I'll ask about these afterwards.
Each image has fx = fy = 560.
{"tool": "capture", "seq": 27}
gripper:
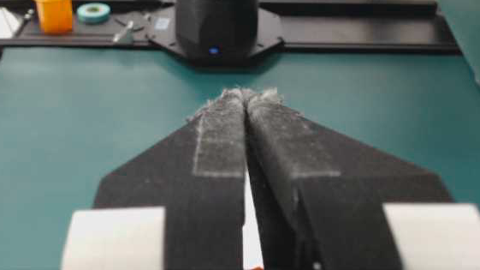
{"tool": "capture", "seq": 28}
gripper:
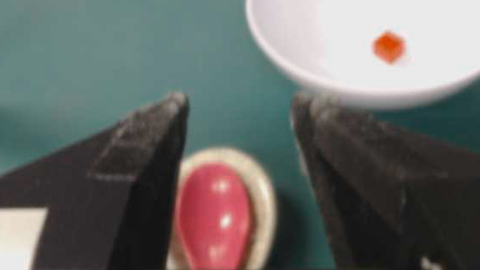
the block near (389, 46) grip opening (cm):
1.8
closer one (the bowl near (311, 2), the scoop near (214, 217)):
scoop
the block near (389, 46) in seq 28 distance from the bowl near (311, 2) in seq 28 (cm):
6.5
